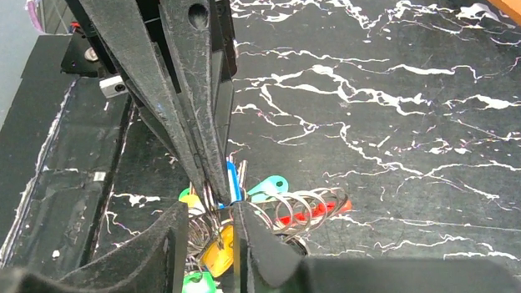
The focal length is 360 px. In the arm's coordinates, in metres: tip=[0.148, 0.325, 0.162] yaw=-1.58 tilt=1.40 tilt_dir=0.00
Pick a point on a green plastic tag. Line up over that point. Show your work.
Green plastic tag: pixel (199, 283)
Going straight down, the gripper lands at: (225, 285)
Offset right in the image: about -0.019 m
Offset up in the image: about 0.001 m
Image right, in the arm's axes = (cos(yaw), sin(yaw)) = (cos(-1.58), sin(-1.58)) = (-0.009, -1.000)
Image up, in the arm's axes = (-sin(yaw), cos(yaw)) = (1.000, -0.009)
Move = offset right * image right + offset up * image up = -0.019 * (-0.009, -1.000) + 0.001 * (1.000, -0.009) = (0.001, 0.019) m
Target = tip + move = (0.148, 0.325) + (0.001, 0.019) = (0.149, 0.344) m
Distance to move = sqrt(0.001^2 + 0.019^2) = 0.019 m
Lined up before the move (within 0.02 m)? 0.019 < 0.02, so yes
